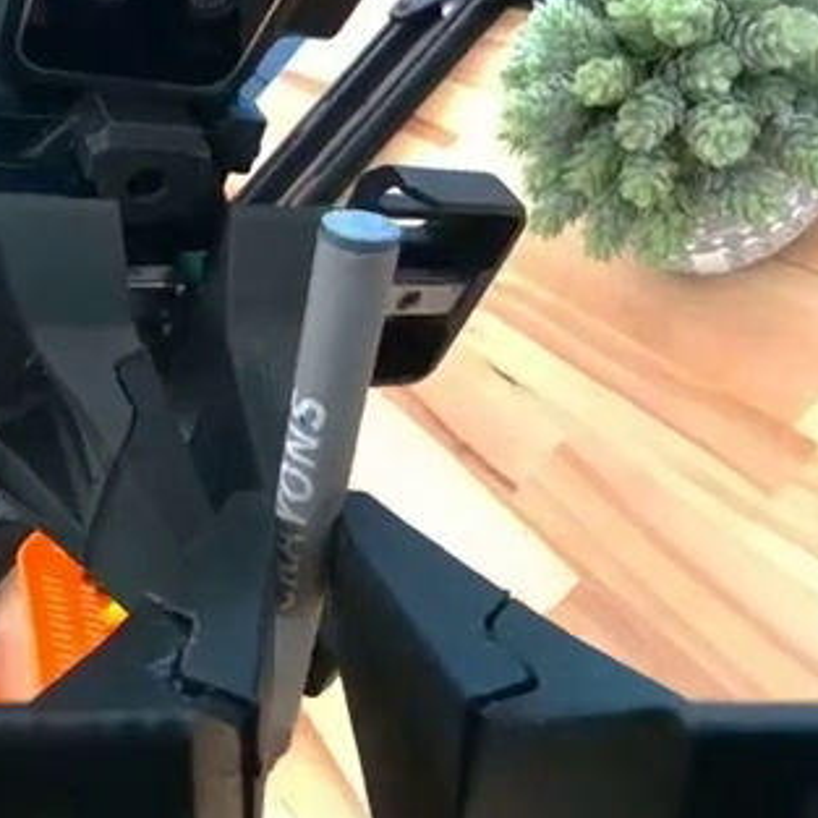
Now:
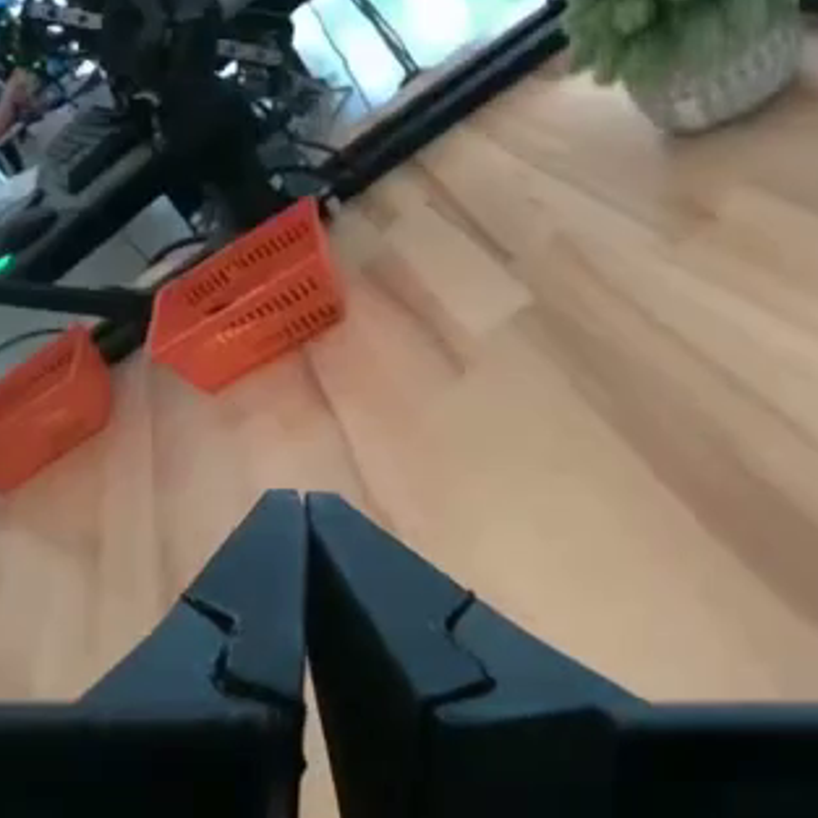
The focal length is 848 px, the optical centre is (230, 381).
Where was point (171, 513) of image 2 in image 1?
out of view
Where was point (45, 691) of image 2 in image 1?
out of view
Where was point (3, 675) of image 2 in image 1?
out of view
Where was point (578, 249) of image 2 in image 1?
[613, 485]
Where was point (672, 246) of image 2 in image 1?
[767, 499]
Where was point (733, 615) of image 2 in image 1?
out of view
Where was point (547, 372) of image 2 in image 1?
hidden
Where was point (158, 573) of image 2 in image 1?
out of view
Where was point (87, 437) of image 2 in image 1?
out of view
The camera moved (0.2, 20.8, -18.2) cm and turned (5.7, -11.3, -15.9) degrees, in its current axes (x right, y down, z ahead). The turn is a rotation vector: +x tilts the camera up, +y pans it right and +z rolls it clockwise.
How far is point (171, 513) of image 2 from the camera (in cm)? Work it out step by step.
In image 1: out of view, so can't triangulate
Depth ≈ 55.3 cm
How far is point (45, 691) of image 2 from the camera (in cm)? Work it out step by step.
In image 1: out of view, so can't triangulate
Depth ≈ 48.9 cm
